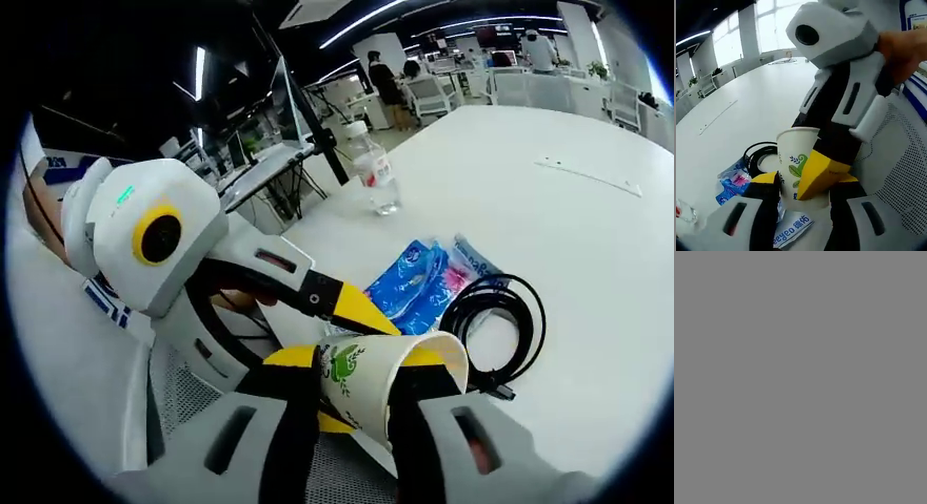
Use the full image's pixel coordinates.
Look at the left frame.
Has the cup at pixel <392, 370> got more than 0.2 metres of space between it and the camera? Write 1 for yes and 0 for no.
0
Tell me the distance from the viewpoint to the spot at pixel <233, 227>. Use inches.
4.8 inches
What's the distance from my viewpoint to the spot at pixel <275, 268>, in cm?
12.2 centimetres
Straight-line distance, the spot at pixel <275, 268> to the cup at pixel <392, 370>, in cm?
8.3 centimetres
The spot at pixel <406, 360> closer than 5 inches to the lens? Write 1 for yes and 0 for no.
1
